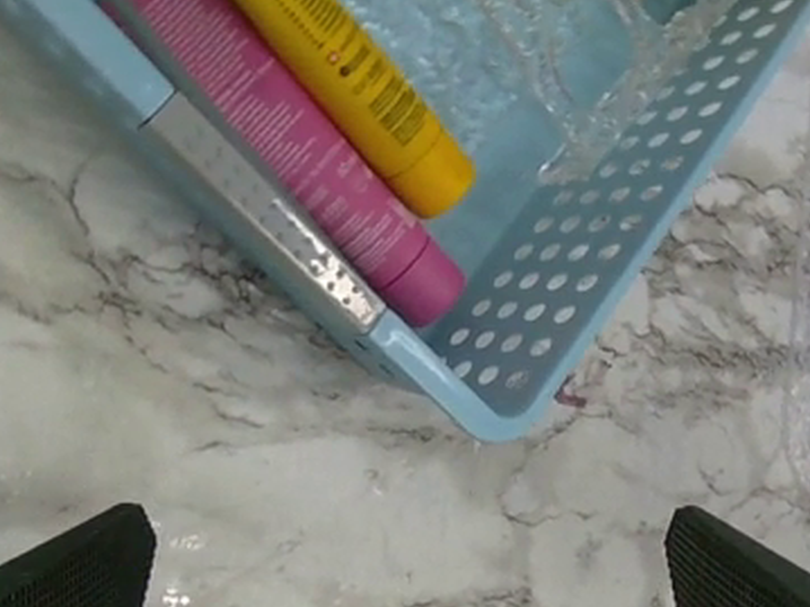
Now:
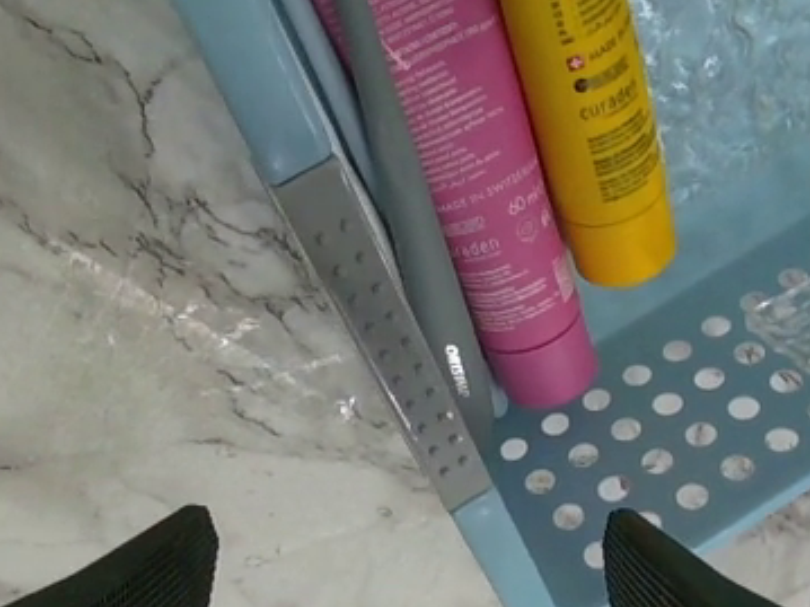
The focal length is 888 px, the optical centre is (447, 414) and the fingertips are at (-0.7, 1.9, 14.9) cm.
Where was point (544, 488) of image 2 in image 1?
[466, 371]
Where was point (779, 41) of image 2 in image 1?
[481, 22]
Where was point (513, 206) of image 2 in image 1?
[341, 170]
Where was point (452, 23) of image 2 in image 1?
[247, 71]
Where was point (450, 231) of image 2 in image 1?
[308, 205]
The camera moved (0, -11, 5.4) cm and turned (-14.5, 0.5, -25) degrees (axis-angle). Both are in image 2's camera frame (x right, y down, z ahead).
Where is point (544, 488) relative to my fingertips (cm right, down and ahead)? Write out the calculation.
Match in image 1: (466, 371)
Lens distortion: small
Corrected for the turn = (466, 371) rotated by (14.5, -0.5, 25) degrees = (526, 157)
Parallax in y = 157 − 488 = -331 px
Pixels from centre = 157 − 414 = -257 px
Depth = (focal length × move down − pixels from centre × move ahead) ÷ parallax = (888 × (-11) − (-257) × 5.4) ÷ (-331) = (-9768 − (-1387.8)) ÷ (-331) = -8380.2 ÷ (-331) = 25.3 cm
Right of the camera = (x − centre x) × depth ÷ focal length = (544 − 447) × 25.3 ÷ 888 = 2.8 cm
Down from the camera = (y − centre y) × depth ÷ focal length = (488 − 414) × 25.3 ÷ 888 = 2.1 cm
Offset = (right, down, depth) − fingertips = (2.8, 2.1, 25.3) − (-0.7, 1.9, 14.9) = (3.5, 0.2, 10.4) cm
Between the fingers? no
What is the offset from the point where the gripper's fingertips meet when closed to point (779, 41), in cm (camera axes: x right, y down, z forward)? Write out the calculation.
Match in image 1: (481, 22)
Lens distortion: small
Corrected for the turn = (481, 22) rotated by (14.5, -0.5, 25) degrees = (720, -217)
Parallax in y = -217 − 41 = -258 px
Pixels from centre = -217 − 414 = -631 px
Depth = (focal length × move down − pixels from centre × move ahead) ÷ parallax = (888 × (-11) − (-631) × 5.4) ÷ (-258) = (-9768 − (-3407.4)) ÷ (-258) = -6360.6 ÷ (-258) = 24.7 cm
Right of the camera = (x − centre x) × depth ÷ focal length = (779 − 447) × 24.7 ÷ 888 = 9.2 cm
Down from the camera = (y − centre y) × depth ÷ focal length = (41 − 414) × 24.7 ÷ 888 = -10.4 cm
Offset = (right, down, depth) − fingertips = (9.2, -10.4, 24.7) − (-0.7, 1.9, 14.9) = (9.9, -12.3, 9.8) cm
Between the fingers? no
